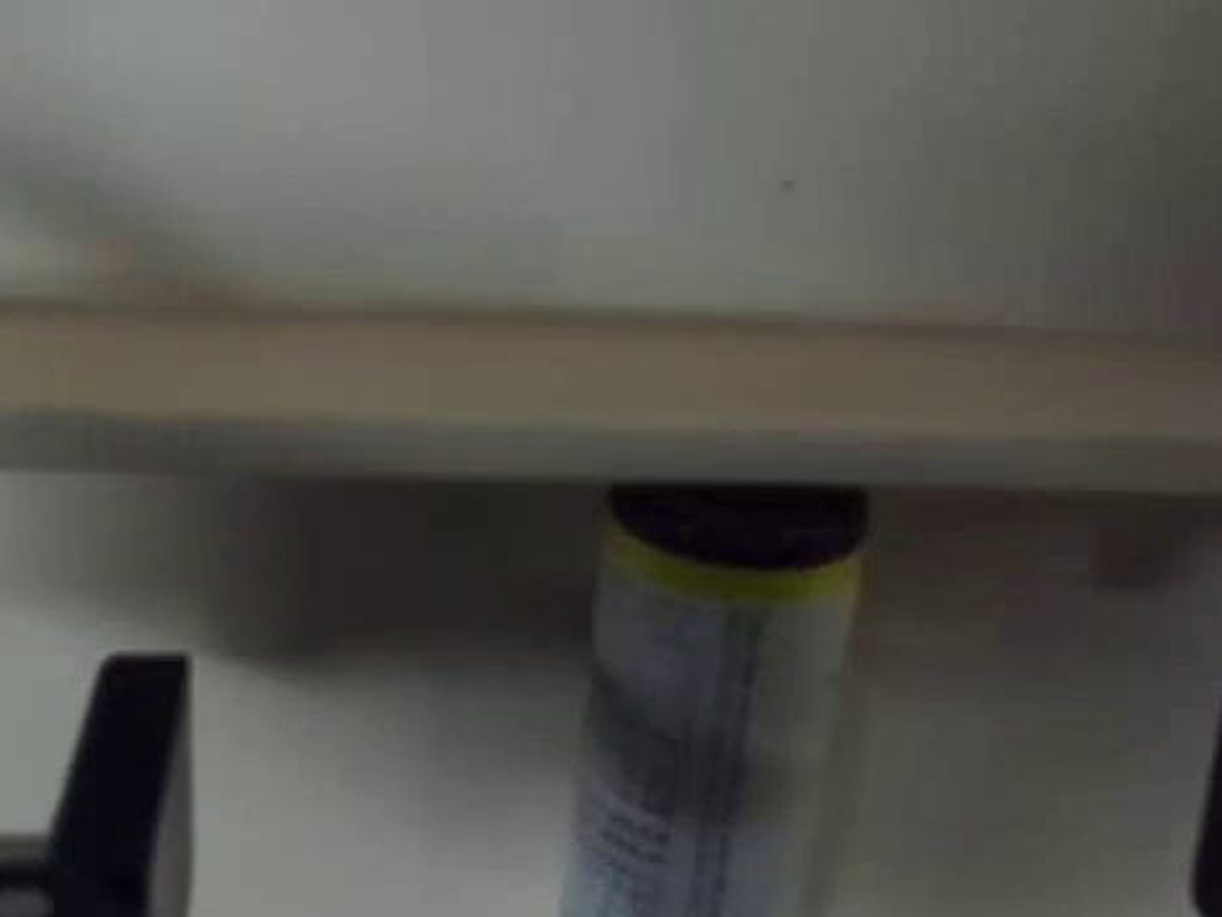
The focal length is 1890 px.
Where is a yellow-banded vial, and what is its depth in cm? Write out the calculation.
Location: (698, 809)
Endpoints: (575, 809), (829, 838)
Span in the image = sqrt((829 - 575)^2 + (838 - 809)^2) = 256 px
Physical span ≈ 2.4 cm
Distance from the camera = focal length * physical span / span in the image = 1890 * 2.4 / 256 = 17.7 cm
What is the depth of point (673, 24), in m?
0.165
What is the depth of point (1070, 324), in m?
0.183
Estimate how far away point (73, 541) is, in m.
0.178
